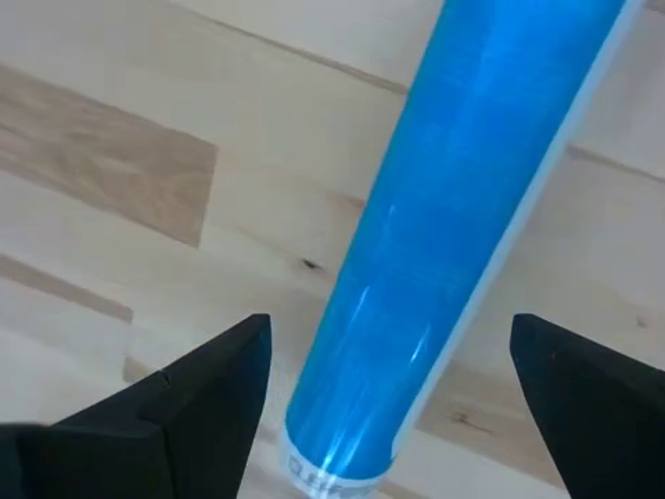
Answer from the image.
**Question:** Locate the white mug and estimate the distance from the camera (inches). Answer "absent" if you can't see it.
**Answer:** absent

**Question:** How far back from the lens is the spot at (x=54, y=369), in inches? Digits only.
**Answer:** 9.6

**Question:** Hey, which is nearer the camera, the spot at (x=114, y=413) or the spot at (x=439, y=214)?
**Answer:** spot at (x=114, y=413)

**Question:** Is a tube in the frame? Yes or no?
**Answer:** Yes

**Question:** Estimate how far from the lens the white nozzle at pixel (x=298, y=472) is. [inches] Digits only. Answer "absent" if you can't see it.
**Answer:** absent

